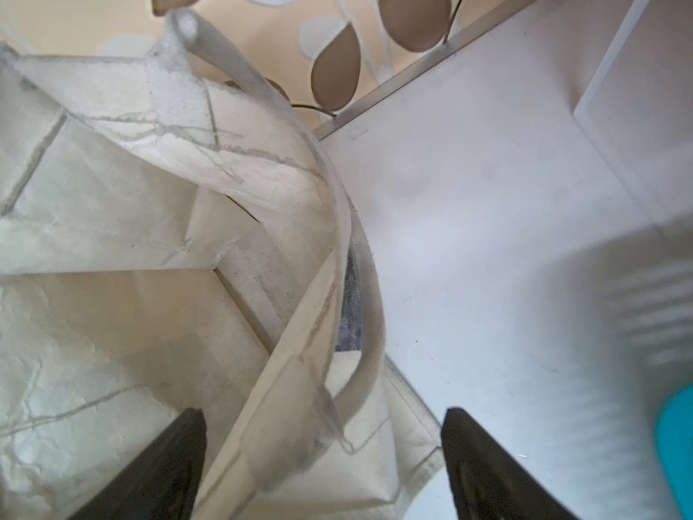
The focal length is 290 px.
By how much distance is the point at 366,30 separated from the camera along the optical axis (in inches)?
13.05

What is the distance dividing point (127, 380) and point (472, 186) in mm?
374

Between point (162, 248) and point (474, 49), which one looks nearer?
point (162, 248)

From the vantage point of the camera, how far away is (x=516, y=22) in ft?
1.101

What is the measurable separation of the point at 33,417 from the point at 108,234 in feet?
0.411

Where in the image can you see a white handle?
(361, 279)

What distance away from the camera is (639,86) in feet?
0.924

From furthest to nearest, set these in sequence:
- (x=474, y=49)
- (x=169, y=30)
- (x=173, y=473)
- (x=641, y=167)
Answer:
1. (x=474, y=49)
2. (x=641, y=167)
3. (x=169, y=30)
4. (x=173, y=473)

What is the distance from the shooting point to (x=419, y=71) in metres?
0.375

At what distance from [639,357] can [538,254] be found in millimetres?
101

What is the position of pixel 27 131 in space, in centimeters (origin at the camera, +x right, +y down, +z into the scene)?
(-16.3, -6.1, 13.6)

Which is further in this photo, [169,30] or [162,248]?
[162,248]

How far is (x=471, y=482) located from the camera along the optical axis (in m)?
0.081

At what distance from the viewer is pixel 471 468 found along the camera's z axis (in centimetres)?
8.1

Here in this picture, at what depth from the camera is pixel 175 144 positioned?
0.140 meters

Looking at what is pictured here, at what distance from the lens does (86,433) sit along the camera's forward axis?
0.205m

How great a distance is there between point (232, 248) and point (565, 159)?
0.406m

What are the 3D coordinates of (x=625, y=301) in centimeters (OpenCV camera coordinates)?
(22.9, 3.2, 25.6)

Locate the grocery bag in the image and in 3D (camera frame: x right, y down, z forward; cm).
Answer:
[69,225], at (-18.1, -2.1, 17.5)
